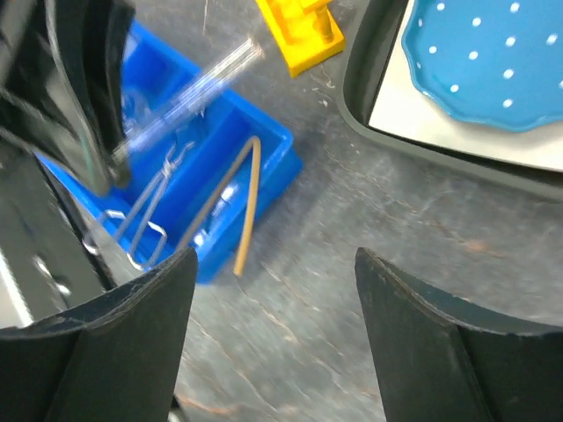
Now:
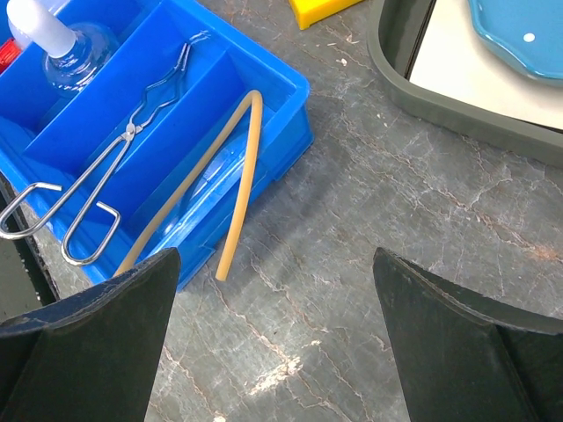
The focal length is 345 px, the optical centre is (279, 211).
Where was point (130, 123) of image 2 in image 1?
[166, 161]
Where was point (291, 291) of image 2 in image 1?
[290, 281]
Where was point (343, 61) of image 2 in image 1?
[324, 102]
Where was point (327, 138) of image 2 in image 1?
[314, 164]
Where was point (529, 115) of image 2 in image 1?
[457, 145]
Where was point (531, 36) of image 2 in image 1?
[456, 87]
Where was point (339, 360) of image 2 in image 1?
[326, 330]
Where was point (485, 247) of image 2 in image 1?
[432, 243]
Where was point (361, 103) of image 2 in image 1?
[339, 135]
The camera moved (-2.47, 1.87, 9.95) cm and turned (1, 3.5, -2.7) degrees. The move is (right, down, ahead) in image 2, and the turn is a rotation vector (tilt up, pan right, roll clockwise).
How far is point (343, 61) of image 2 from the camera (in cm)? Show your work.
Match in image 1: (324, 102)
Lens distortion: small
With the camera's turn undone = (324, 102) rotated by (-1, -3.5, 2.7) degrees = (307, 111)
Shift in y = 111 - 61 = 50 px
Pixels from centre = 111 - 211 = -100 px
Depth = (focal length * move down - pixels from centre * move ahead) / shift = (345 * 1.87 - (-100) * 9.95) / 50 = (645.15 - (-995)) / 50 = 1640.15 / 50 = 32.8 cm
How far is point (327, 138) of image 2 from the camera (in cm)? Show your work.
Match in image 1: (314, 164)
Lens distortion: small
With the camera's turn undone = (314, 164) rotated by (-1, -3.5, 2.7) degrees = (295, 172)
Shift in y = 172 - 138 = 34 px
Pixels from centre = 172 - 211 = -39 px
Depth = (focal length * move down - pixels from centre * move ahead) / shift = (345 * 1.87 - (-39) * 9.95) / 34 = (645.15 - (-388.05)) / 34 = 1033.2 / 34 = 30.4 cm
